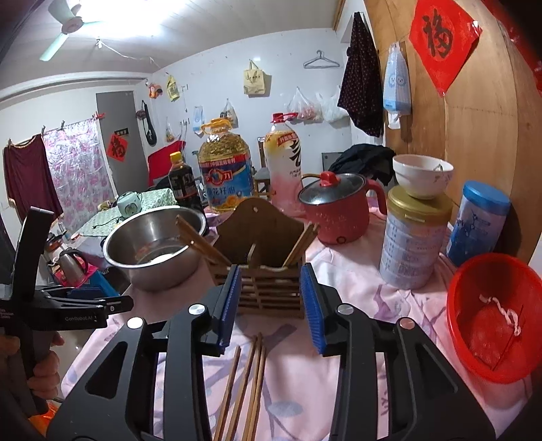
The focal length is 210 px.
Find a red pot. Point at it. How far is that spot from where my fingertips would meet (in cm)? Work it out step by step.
Where the fingertips would meet: pixel (273, 274), depth ~ 12.9 cm
Red pot: pixel (334, 201), depth ~ 41.5 cm
Forward = object depth - fingertip depth = 41.5 - 12.9 = 28.6 cm
Right of the fingertips ~ 12.8 cm
Down from the fingertips ~ -6.9 cm
Total distance = sqrt(forward**2 + right**2 + down**2) = sqrt(28.6**2 + 12.8**2 + (-6.9)**2) = 32.1 cm
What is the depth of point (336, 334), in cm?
7.2
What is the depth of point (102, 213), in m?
1.757
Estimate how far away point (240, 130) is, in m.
2.487
